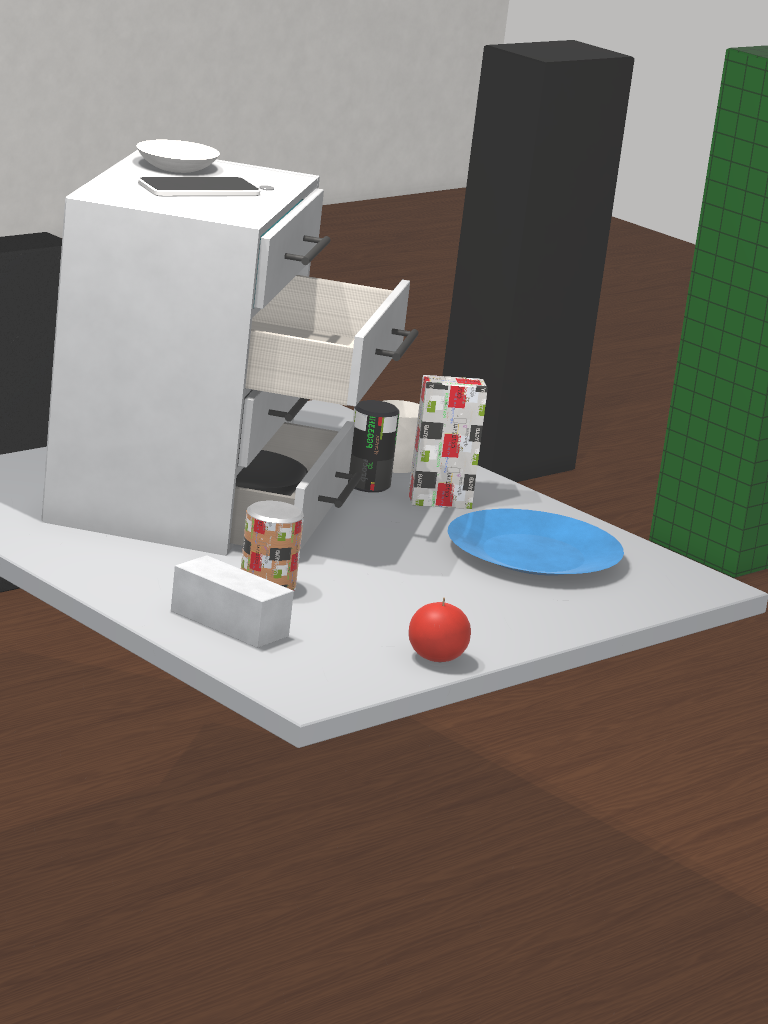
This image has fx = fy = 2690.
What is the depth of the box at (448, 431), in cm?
395.2
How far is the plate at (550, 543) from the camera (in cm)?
372.9
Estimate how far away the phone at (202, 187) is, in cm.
376.1
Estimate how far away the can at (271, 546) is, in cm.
358.7
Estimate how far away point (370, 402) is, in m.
3.901
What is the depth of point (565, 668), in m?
3.434
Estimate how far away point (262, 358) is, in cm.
352.0
